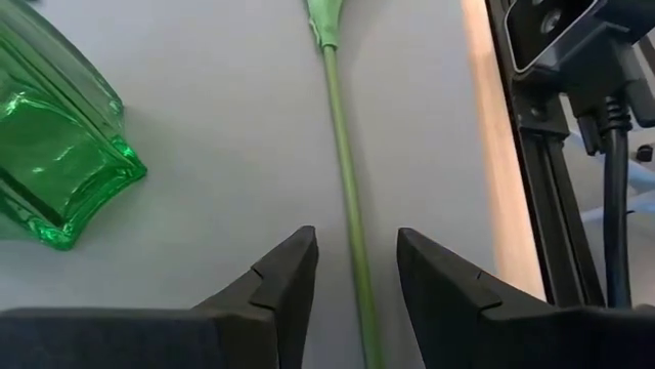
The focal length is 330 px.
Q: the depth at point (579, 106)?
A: 4.9 inches
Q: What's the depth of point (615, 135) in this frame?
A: 4.4 inches
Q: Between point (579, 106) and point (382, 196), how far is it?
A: 3.3 inches
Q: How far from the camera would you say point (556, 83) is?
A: 5.4 inches
